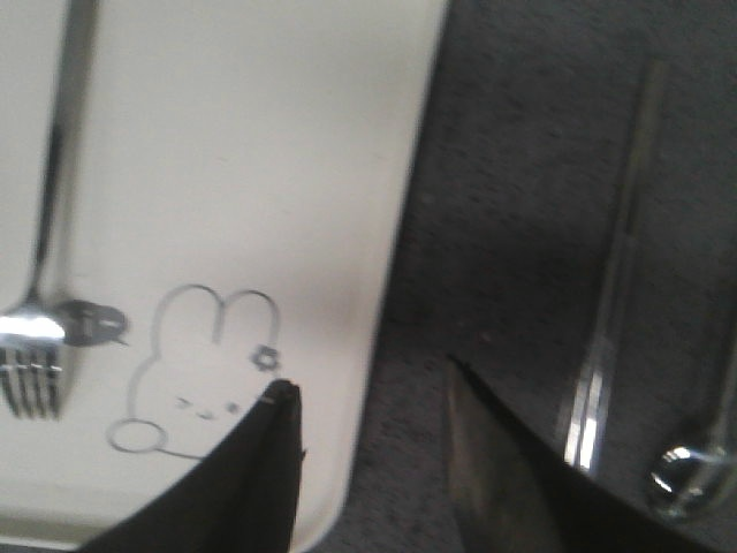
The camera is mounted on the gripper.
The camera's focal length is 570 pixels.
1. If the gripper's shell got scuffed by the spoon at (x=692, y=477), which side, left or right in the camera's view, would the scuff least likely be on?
left
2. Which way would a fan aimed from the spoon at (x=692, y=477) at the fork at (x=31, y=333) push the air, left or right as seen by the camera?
left
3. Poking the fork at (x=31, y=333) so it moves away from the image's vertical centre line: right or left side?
right
